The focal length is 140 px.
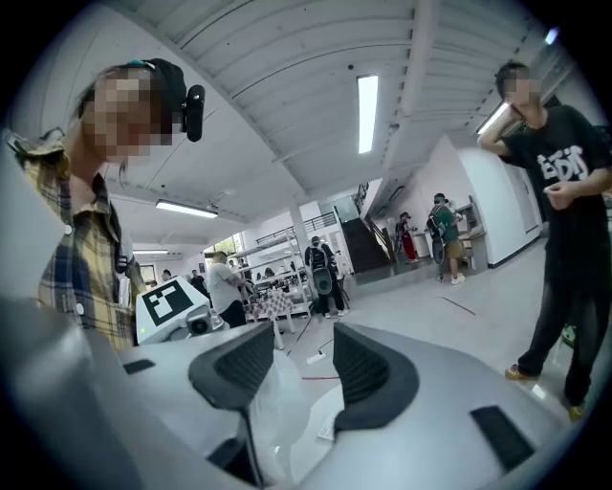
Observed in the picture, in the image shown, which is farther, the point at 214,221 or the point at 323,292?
the point at 214,221

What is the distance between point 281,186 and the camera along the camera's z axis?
288.6 cm

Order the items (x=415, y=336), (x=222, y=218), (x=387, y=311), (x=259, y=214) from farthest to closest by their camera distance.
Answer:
1. (x=259, y=214)
2. (x=222, y=218)
3. (x=387, y=311)
4. (x=415, y=336)

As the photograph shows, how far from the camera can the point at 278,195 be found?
3260mm

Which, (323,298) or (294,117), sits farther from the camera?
(323,298)

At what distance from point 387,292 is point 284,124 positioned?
3543mm

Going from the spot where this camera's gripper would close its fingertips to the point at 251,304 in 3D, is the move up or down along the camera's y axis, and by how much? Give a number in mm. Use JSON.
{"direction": "down", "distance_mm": 702}

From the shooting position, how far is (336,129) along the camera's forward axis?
1732mm

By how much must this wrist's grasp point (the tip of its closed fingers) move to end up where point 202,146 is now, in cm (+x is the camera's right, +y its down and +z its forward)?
(-129.6, -137.1, 125.3)

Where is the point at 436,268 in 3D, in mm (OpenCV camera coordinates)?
(2949, 379, 2618)

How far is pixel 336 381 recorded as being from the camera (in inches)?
41.34

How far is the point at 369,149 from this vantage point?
174.0cm

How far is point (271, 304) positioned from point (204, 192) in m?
2.299

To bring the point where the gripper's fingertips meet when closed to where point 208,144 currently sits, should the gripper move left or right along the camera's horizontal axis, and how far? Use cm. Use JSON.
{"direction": "left", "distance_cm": 119.9}

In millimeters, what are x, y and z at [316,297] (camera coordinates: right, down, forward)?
(260, 1070, 3317)

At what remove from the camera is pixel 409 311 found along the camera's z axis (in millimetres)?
1804

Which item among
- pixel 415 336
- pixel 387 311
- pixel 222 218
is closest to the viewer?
pixel 415 336

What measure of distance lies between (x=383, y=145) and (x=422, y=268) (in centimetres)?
271.1

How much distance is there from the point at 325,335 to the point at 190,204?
333.0 centimetres

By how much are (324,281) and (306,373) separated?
4.764 ft

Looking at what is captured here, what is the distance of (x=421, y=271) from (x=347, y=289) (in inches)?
69.28

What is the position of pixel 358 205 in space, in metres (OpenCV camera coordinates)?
(1.701, -1.509, 4.457)

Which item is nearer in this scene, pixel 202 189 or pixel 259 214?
pixel 202 189

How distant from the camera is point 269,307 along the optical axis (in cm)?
188.0

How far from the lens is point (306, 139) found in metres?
1.829

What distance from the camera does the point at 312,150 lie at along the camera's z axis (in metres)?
2.092

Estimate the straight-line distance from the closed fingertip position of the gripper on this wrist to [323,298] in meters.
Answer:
2.705
